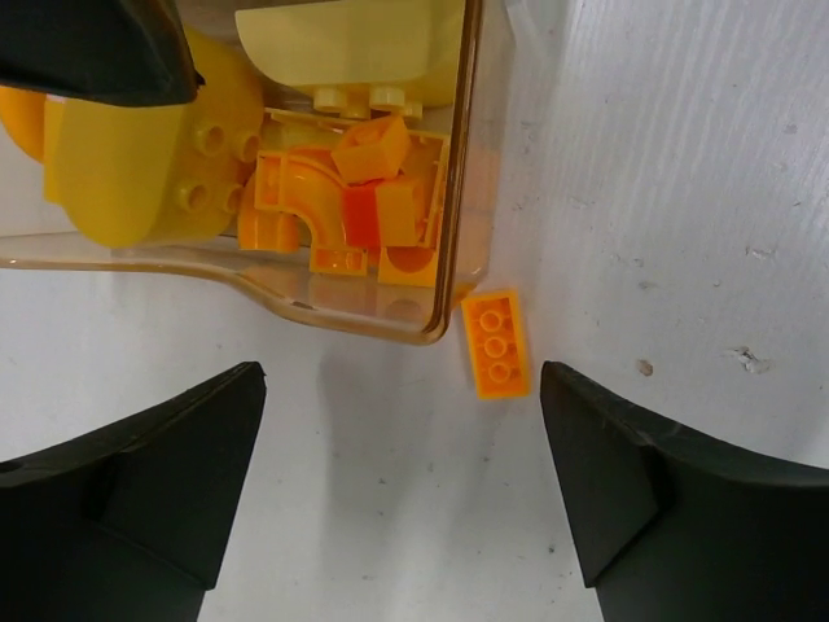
Would swinging the camera right bring the amber bin near x=39, y=240 closer to the middle of the image?
No
Is a small leftward camera yaw a good way to centre the amber bin near x=39, y=240?
Yes
